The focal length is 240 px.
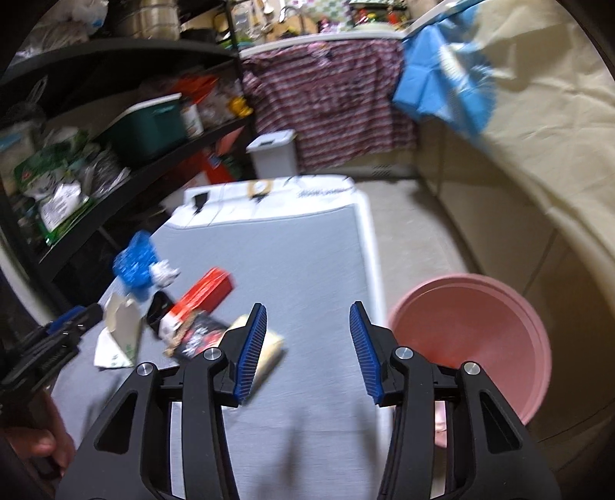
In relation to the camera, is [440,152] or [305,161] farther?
[305,161]

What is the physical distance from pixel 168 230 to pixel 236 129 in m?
0.659

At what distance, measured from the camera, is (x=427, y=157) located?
34.88 inches

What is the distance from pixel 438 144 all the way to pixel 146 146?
976mm

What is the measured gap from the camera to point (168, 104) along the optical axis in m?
0.501

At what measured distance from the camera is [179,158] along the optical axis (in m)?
0.559

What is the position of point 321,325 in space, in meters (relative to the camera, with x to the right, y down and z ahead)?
(0.015, 0.077, 0.240)

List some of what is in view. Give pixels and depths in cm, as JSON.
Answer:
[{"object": "pink basin", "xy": [471, 346], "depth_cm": 33.3}, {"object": "grey-covered table", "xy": [308, 254], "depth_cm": 33.7}]

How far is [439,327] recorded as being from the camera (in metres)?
0.349

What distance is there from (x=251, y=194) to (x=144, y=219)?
1.194 feet

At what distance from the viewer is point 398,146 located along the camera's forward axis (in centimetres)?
103.9

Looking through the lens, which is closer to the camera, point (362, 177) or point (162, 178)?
point (162, 178)

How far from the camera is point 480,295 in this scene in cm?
29.3

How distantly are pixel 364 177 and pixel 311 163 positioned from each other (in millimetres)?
309

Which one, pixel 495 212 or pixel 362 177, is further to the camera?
pixel 362 177

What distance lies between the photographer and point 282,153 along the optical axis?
3.181ft

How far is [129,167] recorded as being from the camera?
18.52 inches

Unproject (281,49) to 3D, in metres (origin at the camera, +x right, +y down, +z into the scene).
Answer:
(-0.122, -0.970, 0.814)
